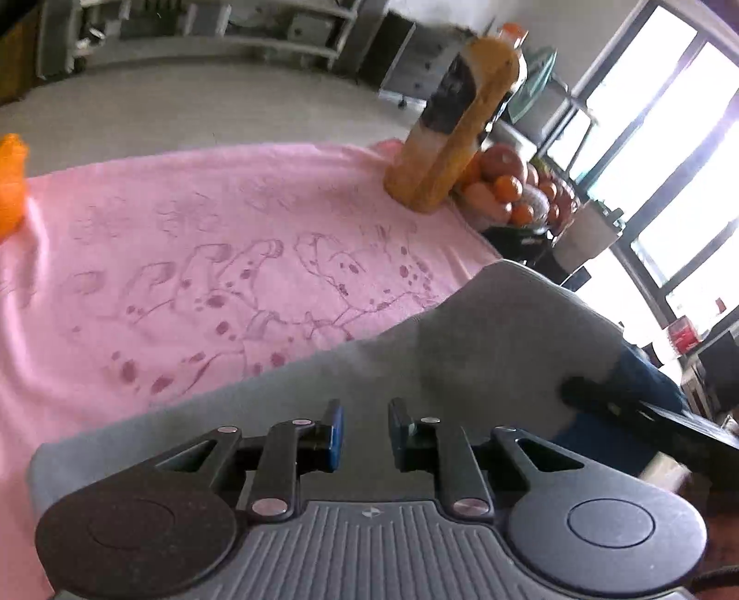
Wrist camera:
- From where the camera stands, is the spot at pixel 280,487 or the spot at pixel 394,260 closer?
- the spot at pixel 280,487
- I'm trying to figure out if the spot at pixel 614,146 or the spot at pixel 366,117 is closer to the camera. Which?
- the spot at pixel 366,117
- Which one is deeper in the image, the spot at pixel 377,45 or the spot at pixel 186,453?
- the spot at pixel 377,45
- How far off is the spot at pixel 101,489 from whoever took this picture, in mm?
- 52 mm
